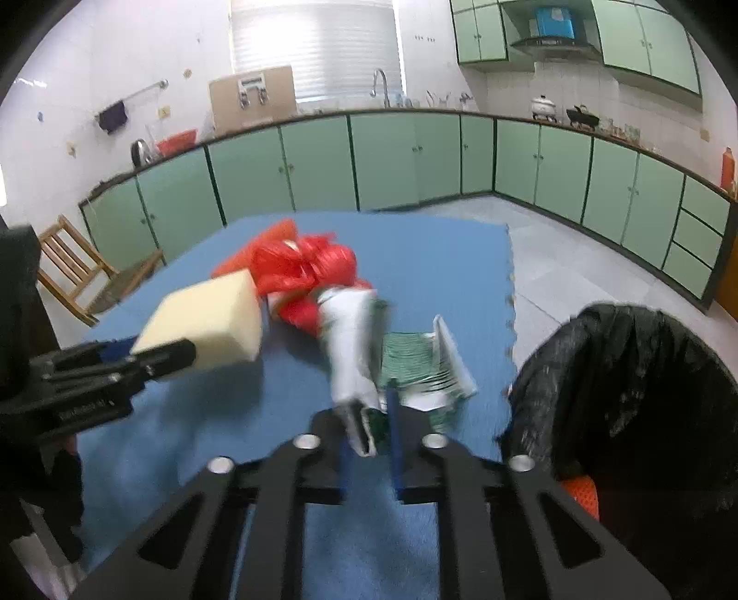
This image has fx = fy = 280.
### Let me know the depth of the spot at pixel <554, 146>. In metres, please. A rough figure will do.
It's 1.51 metres away.

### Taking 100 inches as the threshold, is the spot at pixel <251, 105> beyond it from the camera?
no

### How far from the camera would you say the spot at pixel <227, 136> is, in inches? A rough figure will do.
Depth: 48 inches.

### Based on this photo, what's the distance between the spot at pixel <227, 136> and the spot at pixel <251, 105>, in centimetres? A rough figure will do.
Close to 35 centimetres.

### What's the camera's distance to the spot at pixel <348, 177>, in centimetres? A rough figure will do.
Somewhere near 170 centimetres.

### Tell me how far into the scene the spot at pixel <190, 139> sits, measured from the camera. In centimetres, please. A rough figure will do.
114 centimetres or so.

